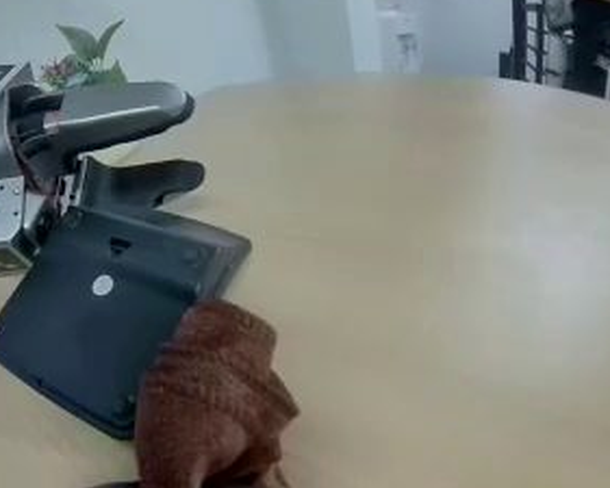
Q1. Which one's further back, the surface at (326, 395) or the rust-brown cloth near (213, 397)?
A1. the surface at (326, 395)

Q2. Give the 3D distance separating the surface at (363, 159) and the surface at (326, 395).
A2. 10 inches

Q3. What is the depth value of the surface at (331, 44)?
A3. 47 inches

